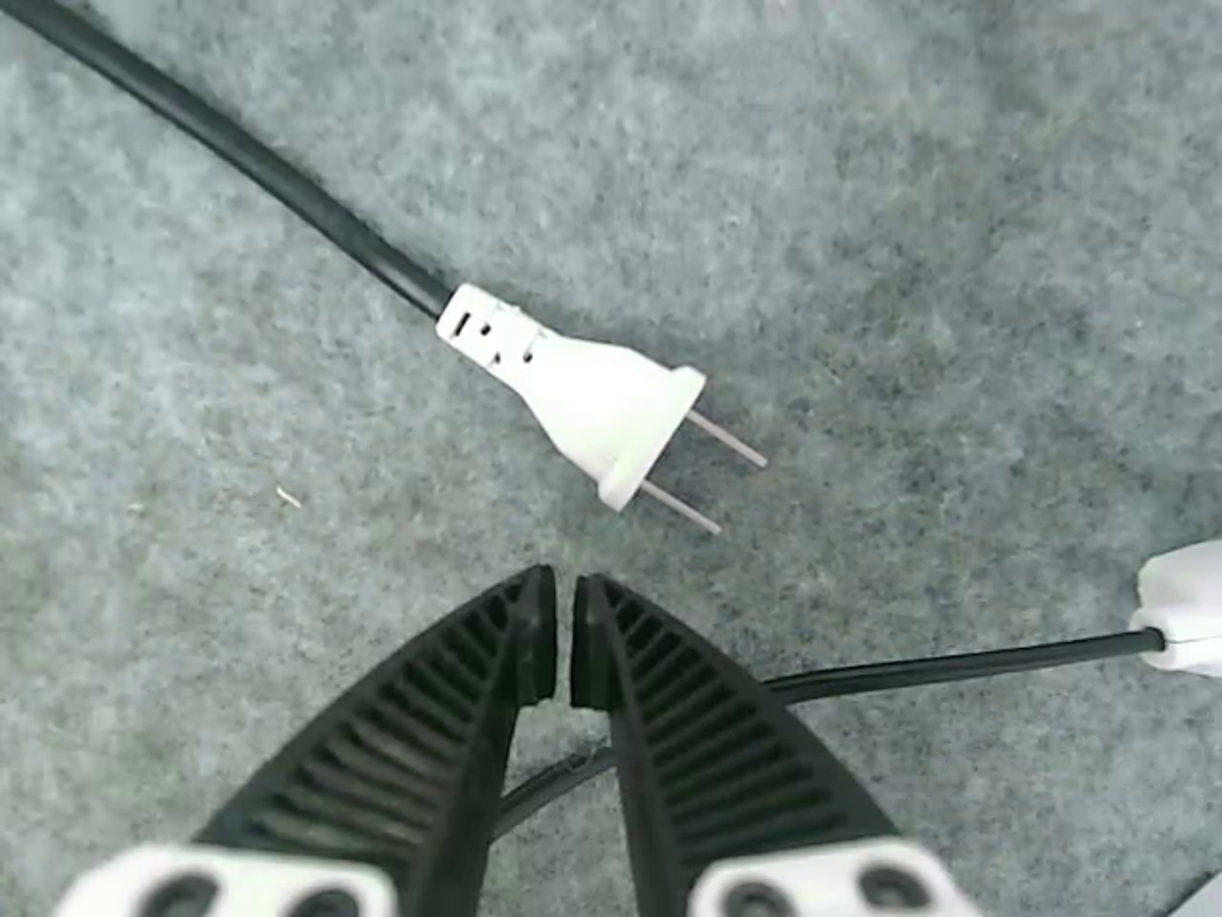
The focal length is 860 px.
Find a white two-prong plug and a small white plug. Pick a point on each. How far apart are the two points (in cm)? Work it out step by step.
White two-prong plug: pixel (604, 402), depth ≈ 12.7 cm
Small white plug: pixel (1177, 583), depth ≈ 14.4 cm
Offset across the image ≈ 9.9 cm
Depth offset = 14.4 - 12.7 = 1.7 cm
Total distance = √(offset across the image² + depth offset²) = √(9.9² + 1.7²) = 10.0 cm
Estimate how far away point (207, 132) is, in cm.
13.0
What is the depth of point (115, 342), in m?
0.135
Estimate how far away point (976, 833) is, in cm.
15.1
